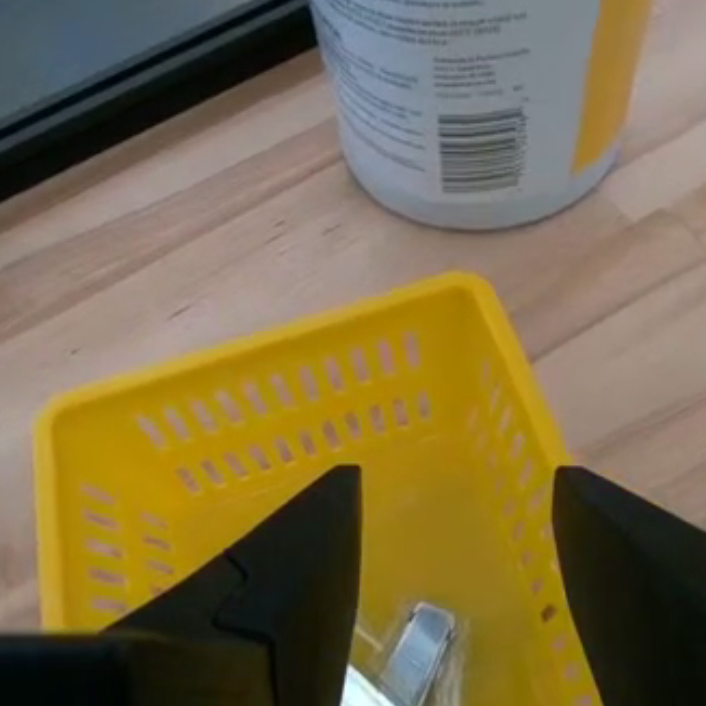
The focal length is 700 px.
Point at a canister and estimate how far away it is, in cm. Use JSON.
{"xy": [479, 94], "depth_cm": 19.1}
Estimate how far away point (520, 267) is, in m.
0.239
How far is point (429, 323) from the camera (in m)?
0.175
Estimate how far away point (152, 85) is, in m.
0.278
